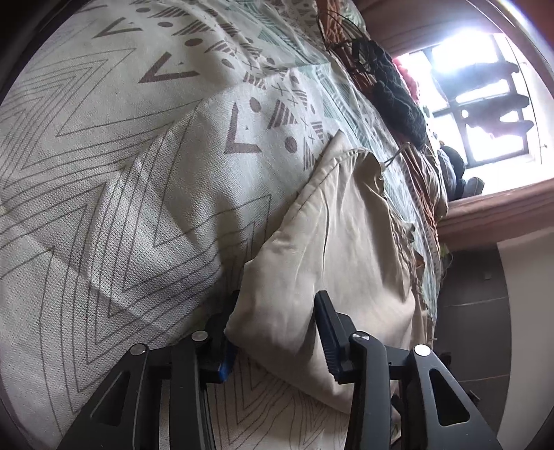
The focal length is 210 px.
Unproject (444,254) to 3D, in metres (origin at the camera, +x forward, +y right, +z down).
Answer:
(1.505, 1.508, 0.118)

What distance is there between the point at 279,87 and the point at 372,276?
22.8 centimetres

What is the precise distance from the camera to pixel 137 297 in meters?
0.071

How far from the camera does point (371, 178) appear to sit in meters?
0.247

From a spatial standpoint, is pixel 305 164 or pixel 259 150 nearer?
pixel 259 150

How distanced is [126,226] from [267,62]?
0.794 feet

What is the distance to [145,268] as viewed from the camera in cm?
7.6

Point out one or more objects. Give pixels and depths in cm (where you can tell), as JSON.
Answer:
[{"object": "bright window", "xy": [478, 97]}, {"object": "dark knitted garment", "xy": [398, 93], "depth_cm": 65.9}, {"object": "patterned bedsheet", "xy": [121, 173], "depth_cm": 7.5}]

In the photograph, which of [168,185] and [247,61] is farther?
[247,61]

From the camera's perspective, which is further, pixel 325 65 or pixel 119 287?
pixel 325 65

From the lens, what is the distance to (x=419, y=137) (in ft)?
2.366

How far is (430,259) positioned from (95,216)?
1.013 m

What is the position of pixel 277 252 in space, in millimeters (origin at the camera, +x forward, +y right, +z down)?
(110, 0, 6)

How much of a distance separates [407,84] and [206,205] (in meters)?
1.809

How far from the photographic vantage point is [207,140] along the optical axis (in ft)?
0.343

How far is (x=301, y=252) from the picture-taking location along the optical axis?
0.121 metres

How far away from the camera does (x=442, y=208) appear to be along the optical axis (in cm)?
107.8

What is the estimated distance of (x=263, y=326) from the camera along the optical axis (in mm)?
83
